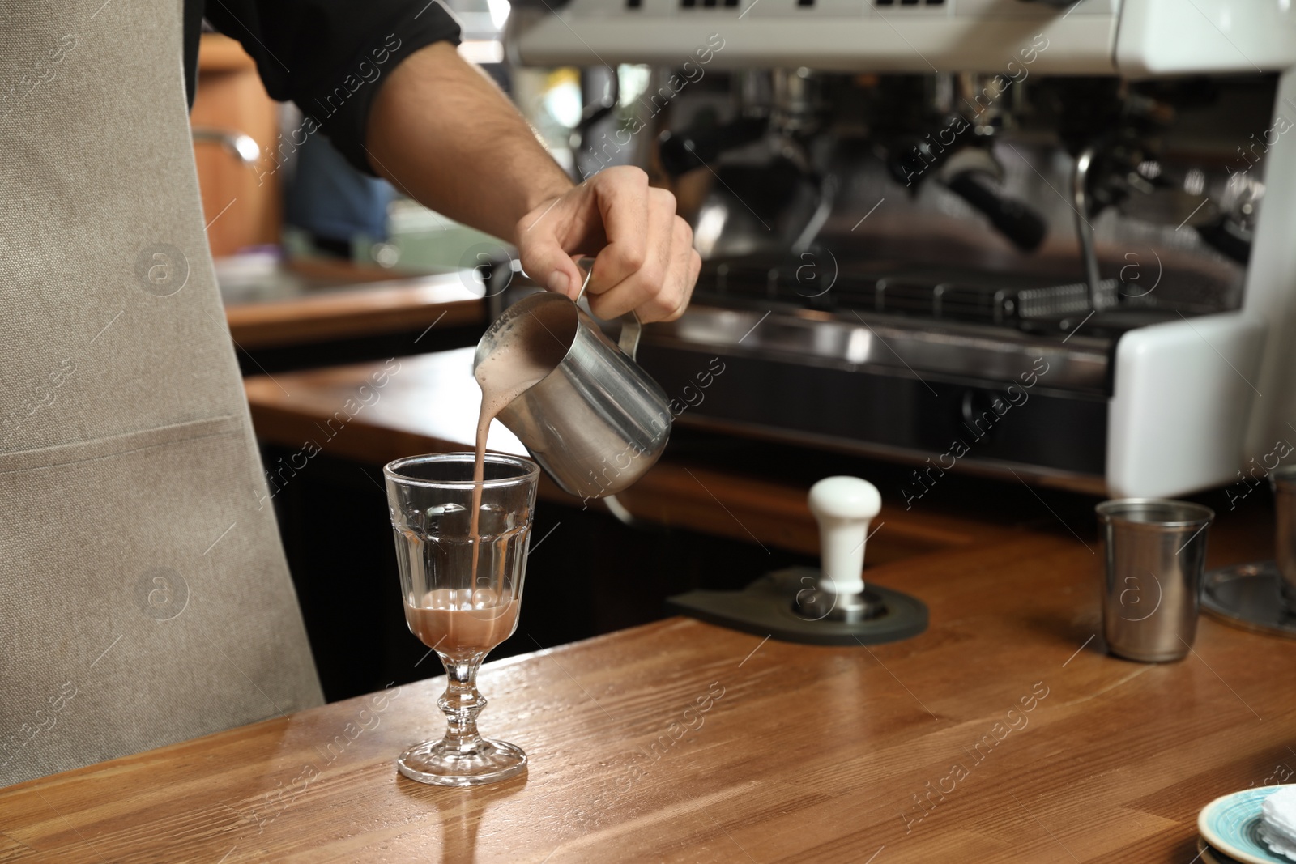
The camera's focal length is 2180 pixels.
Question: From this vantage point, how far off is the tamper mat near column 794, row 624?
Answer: 50.0in

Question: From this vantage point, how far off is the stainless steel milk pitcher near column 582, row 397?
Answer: 44.0in

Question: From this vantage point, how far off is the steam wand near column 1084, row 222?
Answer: 59.9in

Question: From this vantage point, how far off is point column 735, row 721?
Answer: 45.1in

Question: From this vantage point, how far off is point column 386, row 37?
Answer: 54.2in

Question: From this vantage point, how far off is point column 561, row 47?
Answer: 69.3in

